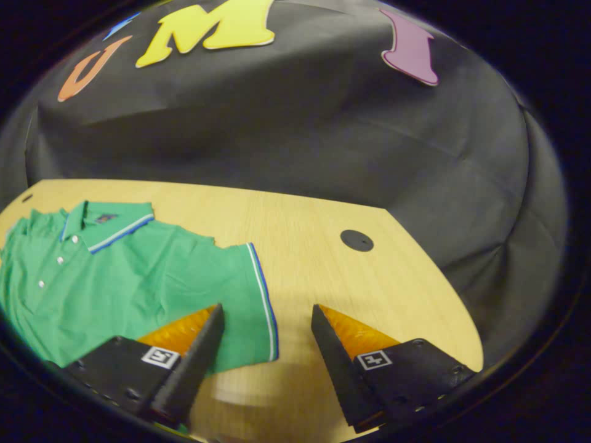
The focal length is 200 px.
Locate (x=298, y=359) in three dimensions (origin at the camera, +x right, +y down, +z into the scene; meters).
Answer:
(0.006, 0.118, 0.115)

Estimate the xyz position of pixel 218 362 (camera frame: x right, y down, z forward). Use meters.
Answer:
(-0.050, 0.113, 0.096)

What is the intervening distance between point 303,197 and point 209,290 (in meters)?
0.29

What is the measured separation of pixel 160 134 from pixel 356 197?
47.1 centimetres

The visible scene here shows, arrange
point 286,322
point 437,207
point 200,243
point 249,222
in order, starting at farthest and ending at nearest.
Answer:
point 437,207, point 249,222, point 200,243, point 286,322

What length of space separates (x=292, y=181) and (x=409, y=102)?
1.107 ft

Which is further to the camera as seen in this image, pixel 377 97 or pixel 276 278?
pixel 377 97

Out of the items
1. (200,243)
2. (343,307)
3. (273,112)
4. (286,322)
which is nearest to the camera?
(286,322)

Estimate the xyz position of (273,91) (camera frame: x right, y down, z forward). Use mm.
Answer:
(-31, -278, 293)

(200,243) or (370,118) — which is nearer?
(200,243)

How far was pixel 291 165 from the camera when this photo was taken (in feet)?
1.28

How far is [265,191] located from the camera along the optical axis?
1.401 ft

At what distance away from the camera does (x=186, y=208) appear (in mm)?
272

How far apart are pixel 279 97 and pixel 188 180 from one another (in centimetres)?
28.7

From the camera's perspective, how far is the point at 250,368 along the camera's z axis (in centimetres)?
10.0

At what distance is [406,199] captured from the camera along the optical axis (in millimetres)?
413

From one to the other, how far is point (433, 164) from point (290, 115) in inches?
13.29

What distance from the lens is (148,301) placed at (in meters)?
0.12

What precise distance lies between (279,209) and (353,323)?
25.1cm

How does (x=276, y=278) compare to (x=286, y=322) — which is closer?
(x=286, y=322)

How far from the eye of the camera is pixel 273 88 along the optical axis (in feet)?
0.95

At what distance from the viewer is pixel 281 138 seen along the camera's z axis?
1.168 ft

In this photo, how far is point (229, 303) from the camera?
148mm
